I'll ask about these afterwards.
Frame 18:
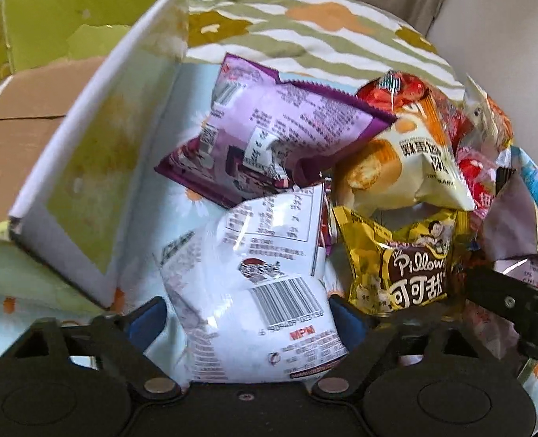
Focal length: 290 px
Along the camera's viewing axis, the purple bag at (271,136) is 15.0 cm out.
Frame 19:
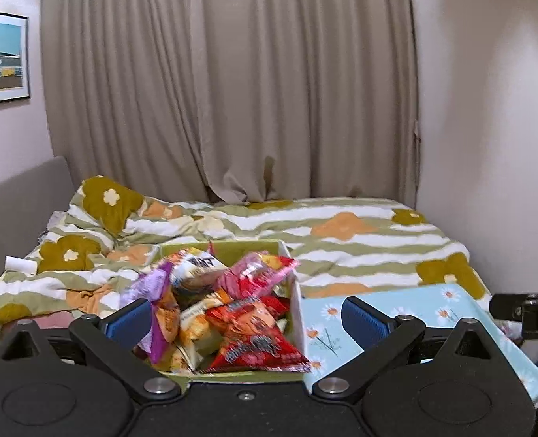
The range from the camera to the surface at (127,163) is 154.2 cm.
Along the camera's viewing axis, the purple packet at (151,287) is 34.4 cm out.
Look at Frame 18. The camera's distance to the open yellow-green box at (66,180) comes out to 8.2 cm.
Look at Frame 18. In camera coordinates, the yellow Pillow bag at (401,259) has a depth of 15.9 cm.
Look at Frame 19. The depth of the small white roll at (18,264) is 76.5 cm.
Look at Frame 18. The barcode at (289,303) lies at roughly 11.6 cm from the camera.
